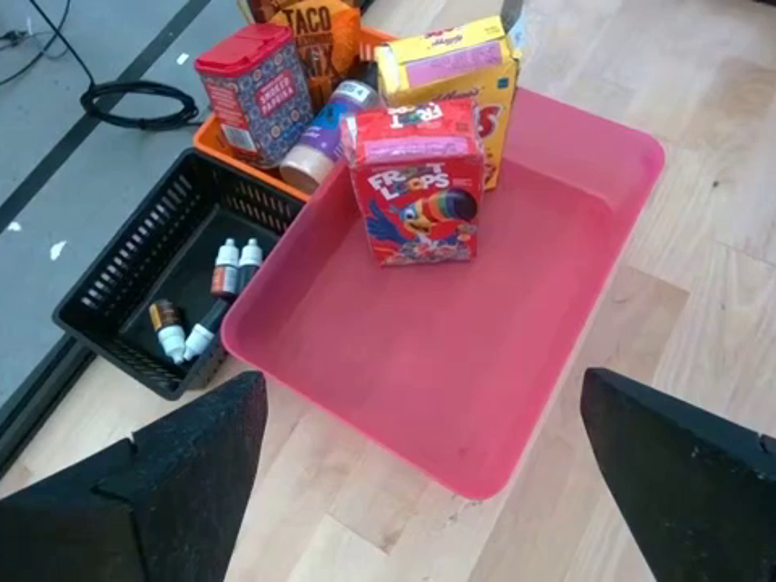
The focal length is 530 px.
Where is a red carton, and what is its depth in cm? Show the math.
Location: (414, 178)
Edge pixels: (354, 193), (484, 175)
Span in the image = sqrt((484 - 354)**2 + (193 - 175)**2) = 131 px
Physical span ~ 7.2 cm
Depth = focal length * physical span / span in the image = 530 * 7.2 / 131 = 29.1 cm
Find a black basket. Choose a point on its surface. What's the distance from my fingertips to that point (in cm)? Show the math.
Where the fingertips would meet: at (419, 387), depth ~ 11.0 cm
Black basket: at (149, 283), depth ~ 39.5 cm
Ahead = object depth - fingertip depth = 39.5 - 11.0 = 28.5 cm
Right of the fingertips ~ -17.8 cm
Down from the fingertips ~ -2.9 cm
Distance = sqrt(ahead**2 + right**2 + down**2) = sqrt(28.5**2 + (-17.8)**2 + (-2.9)**2) = 33.7 cm
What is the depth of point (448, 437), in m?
0.34
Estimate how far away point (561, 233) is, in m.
0.38
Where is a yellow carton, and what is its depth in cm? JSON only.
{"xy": [456, 81], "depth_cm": 29.5}
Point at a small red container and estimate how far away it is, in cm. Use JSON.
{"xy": [254, 89], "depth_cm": 35.6}
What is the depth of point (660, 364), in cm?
34.2
